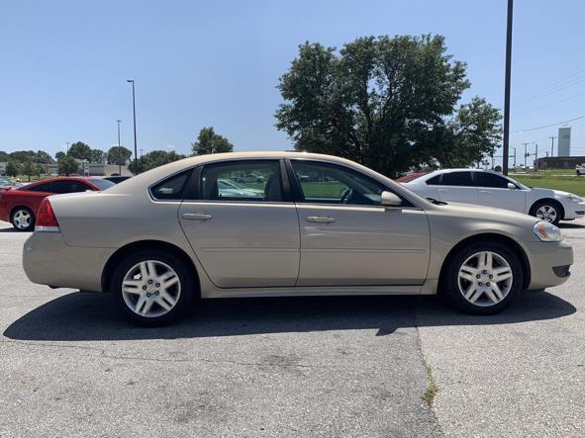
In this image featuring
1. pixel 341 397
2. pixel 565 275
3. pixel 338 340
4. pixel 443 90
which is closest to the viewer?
pixel 341 397

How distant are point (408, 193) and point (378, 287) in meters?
0.96

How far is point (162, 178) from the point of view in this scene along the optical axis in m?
4.42

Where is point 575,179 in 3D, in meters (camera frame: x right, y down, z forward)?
(32.65, -4.57, 53.95)

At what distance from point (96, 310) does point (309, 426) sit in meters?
3.10

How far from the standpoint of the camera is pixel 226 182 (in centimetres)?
449

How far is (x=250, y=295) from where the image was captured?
4.38 meters

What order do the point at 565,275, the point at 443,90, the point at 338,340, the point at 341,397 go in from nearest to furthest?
1. the point at 341,397
2. the point at 338,340
3. the point at 565,275
4. the point at 443,90

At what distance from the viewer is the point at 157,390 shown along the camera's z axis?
311 cm

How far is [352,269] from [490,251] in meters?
1.37

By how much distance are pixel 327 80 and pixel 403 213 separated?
33358 millimetres

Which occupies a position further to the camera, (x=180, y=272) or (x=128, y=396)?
(x=180, y=272)

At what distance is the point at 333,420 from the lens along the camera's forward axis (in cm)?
270

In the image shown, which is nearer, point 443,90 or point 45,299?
point 45,299

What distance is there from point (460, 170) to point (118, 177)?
13.2 meters

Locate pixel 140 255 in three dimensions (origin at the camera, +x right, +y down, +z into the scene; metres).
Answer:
(-1.38, 0.33, 4.24)

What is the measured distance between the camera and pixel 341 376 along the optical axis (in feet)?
10.7

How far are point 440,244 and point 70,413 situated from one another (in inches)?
131

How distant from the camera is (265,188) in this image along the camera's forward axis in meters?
4.47

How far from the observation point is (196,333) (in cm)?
416

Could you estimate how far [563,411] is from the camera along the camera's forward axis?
278 centimetres

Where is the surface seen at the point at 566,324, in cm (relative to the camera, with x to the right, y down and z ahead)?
(253, 98, 433)

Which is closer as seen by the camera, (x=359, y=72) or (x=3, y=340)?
(x=3, y=340)
